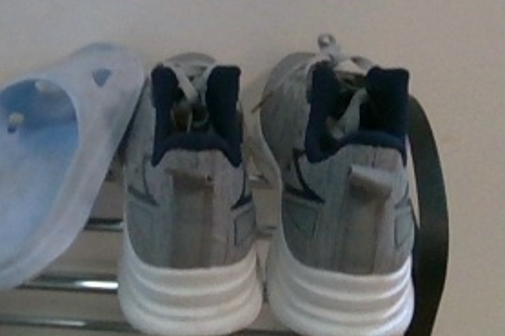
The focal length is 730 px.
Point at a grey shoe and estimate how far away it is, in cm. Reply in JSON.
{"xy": [189, 284], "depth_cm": 37.6}
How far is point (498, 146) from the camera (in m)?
0.58
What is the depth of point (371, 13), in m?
0.52
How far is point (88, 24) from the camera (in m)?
0.54
